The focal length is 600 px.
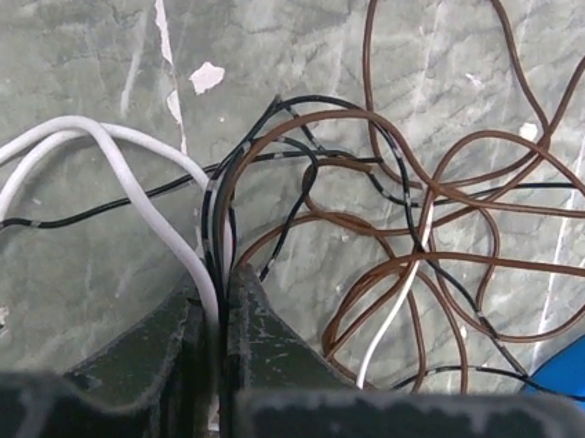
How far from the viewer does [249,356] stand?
0.291 ft

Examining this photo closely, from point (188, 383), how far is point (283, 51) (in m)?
0.097

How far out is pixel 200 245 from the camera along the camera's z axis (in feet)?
0.492

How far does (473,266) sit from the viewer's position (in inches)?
7.74

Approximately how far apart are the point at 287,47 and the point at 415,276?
0.262 feet

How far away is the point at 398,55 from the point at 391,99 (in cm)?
1.2

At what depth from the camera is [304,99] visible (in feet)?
0.517

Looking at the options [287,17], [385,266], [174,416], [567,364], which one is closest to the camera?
[174,416]

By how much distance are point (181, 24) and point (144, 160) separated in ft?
0.110

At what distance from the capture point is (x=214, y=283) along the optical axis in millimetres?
130

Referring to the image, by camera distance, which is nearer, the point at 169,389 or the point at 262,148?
the point at 169,389

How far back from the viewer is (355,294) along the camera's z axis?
173mm

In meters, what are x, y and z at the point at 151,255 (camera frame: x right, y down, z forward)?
(-0.035, 0.009, 0.145)

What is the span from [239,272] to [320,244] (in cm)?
3.8

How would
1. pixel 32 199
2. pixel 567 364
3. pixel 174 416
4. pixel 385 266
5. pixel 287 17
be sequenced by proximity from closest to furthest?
pixel 174 416 < pixel 32 199 < pixel 287 17 < pixel 385 266 < pixel 567 364

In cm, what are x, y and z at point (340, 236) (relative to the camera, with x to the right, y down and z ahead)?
(1.3, 0.5, 17.0)

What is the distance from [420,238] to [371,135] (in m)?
0.036

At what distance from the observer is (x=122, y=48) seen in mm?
133

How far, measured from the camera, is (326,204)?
16.6 centimetres

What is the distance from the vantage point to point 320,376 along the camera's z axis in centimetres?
8.3

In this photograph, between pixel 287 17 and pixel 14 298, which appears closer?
pixel 14 298

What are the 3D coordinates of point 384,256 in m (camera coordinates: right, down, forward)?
(0.027, 0.011, 0.179)

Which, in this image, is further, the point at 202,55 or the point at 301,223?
the point at 301,223
